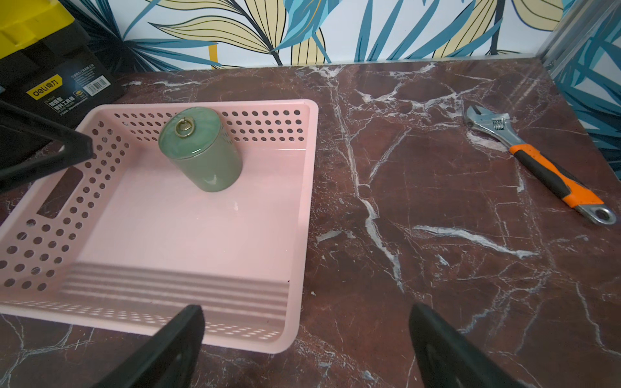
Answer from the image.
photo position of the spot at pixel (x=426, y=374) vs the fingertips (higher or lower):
lower
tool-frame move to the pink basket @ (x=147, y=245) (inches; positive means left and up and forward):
[+9, -4, +7]
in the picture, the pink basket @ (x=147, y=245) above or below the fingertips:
above
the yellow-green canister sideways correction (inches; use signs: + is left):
+5
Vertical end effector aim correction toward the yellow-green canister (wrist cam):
up
